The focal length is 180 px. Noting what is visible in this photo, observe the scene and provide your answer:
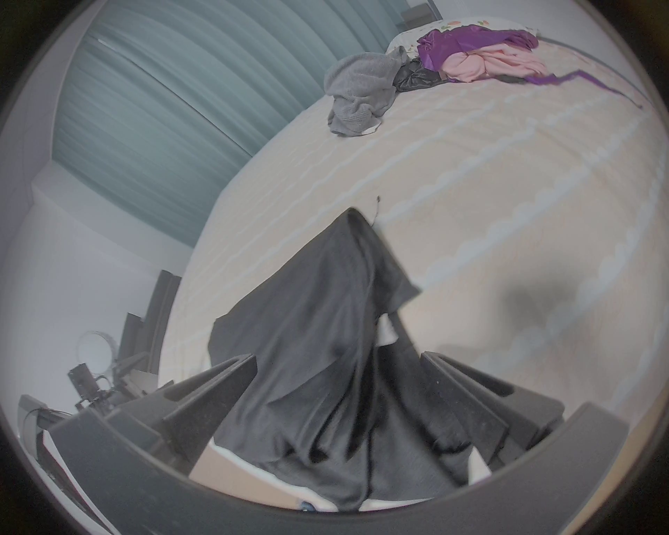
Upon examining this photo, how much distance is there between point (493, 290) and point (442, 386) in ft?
0.246

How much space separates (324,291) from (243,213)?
46.0 cm

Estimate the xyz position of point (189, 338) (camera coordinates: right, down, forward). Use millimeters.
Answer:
(-396, 192, 393)

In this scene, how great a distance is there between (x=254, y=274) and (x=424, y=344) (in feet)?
0.873

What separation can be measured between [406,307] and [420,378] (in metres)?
0.051

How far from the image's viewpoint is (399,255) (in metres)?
0.151

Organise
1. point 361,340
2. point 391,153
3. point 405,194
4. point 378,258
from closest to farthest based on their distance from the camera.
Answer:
point 361,340 → point 378,258 → point 405,194 → point 391,153

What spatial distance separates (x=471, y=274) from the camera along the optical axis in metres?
0.109

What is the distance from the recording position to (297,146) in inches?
19.15

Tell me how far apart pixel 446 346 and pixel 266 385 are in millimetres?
166

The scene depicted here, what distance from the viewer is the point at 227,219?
0.608 m

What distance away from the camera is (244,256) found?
1.128 feet

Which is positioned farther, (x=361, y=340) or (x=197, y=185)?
(x=197, y=185)

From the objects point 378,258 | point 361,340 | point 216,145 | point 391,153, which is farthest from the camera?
point 216,145

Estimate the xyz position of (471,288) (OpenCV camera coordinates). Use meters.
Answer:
(0.094, 0.014, 0.106)

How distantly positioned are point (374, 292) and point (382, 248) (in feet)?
0.135

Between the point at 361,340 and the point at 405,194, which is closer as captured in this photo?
the point at 361,340

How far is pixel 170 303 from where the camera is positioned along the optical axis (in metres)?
1.662

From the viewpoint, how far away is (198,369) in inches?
11.64

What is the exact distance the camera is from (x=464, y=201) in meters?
0.130

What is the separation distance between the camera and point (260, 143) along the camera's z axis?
1246 mm

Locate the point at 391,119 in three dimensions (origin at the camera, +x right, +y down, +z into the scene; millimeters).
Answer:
(100, -258, 252)

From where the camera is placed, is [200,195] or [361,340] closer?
[361,340]
